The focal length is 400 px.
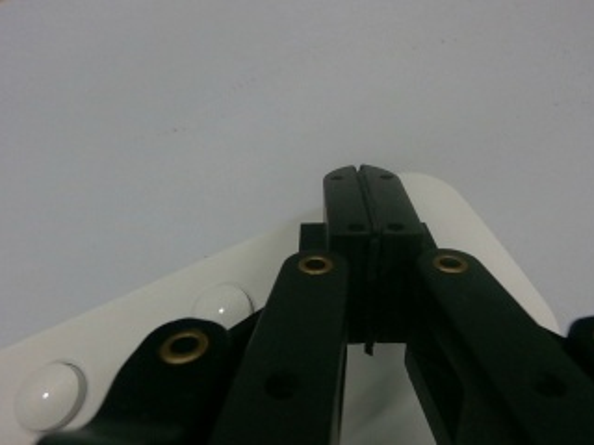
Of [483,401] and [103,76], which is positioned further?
[103,76]

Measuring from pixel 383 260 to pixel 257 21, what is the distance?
17.1cm

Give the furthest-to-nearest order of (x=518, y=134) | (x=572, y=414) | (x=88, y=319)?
(x=518, y=134)
(x=88, y=319)
(x=572, y=414)

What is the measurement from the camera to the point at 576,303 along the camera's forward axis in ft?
0.411

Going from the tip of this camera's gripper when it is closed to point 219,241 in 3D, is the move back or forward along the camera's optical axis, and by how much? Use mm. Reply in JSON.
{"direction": "forward", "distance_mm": 40}

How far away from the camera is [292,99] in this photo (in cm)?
17.8

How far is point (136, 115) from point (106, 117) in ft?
0.042

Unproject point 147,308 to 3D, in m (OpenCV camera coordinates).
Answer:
(-0.037, 0.022, 0.105)

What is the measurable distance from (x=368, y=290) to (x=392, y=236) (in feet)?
0.041

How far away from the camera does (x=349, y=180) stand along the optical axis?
0.336ft

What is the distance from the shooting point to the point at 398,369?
0.083m

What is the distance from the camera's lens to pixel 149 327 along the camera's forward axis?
103 millimetres

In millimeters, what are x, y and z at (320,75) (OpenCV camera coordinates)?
(11, -68, 184)

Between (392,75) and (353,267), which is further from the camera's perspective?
(392,75)

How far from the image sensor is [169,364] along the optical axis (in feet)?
0.190

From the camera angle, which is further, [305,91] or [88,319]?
[305,91]

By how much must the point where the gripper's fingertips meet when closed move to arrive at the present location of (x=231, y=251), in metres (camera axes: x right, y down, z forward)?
(-0.031, 0.012, 0.003)

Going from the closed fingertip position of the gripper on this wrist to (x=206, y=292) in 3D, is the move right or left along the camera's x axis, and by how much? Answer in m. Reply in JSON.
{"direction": "left", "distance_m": 0.036}

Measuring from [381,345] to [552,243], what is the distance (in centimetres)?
9.0

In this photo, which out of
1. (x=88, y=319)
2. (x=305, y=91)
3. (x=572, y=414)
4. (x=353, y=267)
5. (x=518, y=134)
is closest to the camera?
(x=572, y=414)

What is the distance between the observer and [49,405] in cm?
9.5

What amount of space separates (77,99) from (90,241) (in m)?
0.076

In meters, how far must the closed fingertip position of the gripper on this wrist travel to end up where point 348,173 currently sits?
0.009

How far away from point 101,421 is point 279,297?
0.029 metres

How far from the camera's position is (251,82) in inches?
7.28

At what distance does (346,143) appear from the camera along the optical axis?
16.5 centimetres

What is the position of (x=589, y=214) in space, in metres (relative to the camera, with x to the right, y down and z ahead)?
(0.108, -0.003, 0.140)
